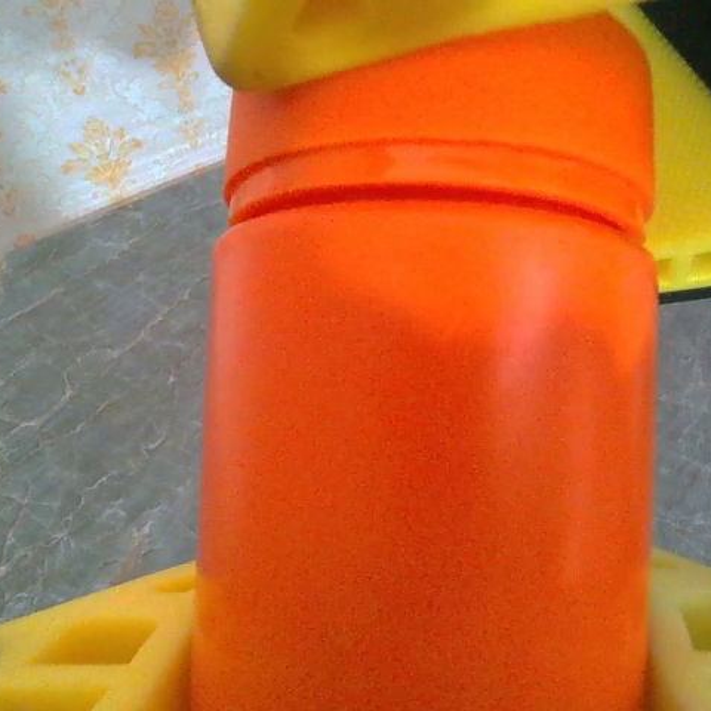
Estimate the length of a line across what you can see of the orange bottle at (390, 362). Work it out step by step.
True size: about 4.7 cm
Endpoints: (209, 357), (653, 370)
Size in the image = sqrt((653 - 209)^2 + (370 - 357)^2) = 444 px
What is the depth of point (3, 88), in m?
0.35
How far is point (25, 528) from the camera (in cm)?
27.3
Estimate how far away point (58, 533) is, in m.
0.27
